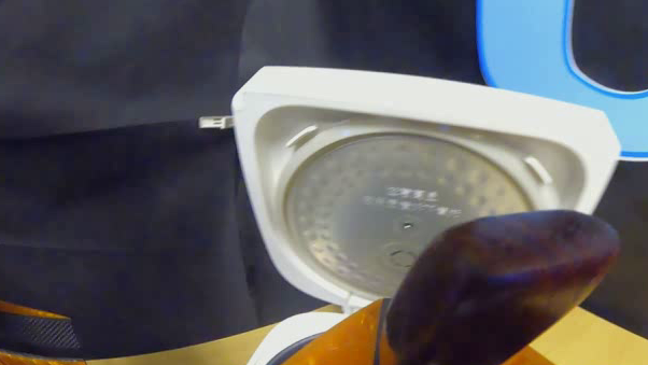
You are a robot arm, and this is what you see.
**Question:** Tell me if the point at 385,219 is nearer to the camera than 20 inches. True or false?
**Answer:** true

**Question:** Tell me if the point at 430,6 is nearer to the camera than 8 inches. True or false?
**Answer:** false

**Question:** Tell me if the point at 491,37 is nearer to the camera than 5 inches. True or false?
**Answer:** false

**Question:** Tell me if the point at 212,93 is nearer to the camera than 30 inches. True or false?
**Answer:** true

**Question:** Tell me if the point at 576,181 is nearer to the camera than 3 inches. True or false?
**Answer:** false

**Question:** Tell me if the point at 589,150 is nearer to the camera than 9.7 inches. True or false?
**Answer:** true

